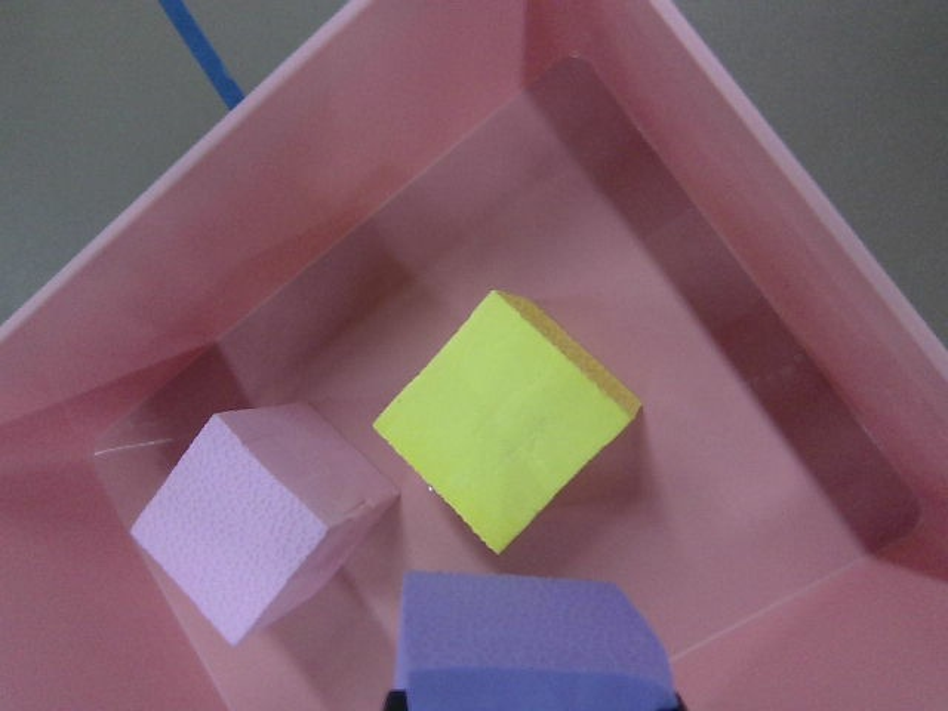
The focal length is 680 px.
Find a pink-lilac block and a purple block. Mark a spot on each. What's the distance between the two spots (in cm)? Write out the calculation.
Pink-lilac block: pixel (259, 519), depth ≈ 24.2 cm
Purple block: pixel (533, 639), depth ≈ 11.4 cm
Difference across the image ≈ 8.7 cm
Depth difference = 24.2 − 11.4 = 12.8 cm
Total distance = √(difference across the image² + depth difference²) = √(8.7² + 12.8²) = 15.5 cm
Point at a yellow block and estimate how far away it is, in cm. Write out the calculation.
Position in the image: (504, 416)
Opposite edges: (440, 349), (571, 480)
Span in pixels = √((571 − 440)² + (480 − 349)²) = 185 px
Real span ≈ 5.9 cm
Depth = focal length × real span / span in pixels = 680 × 5.9 / 185 = 21.7 cm
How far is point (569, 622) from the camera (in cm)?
12.0
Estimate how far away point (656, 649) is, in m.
0.116
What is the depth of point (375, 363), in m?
0.298
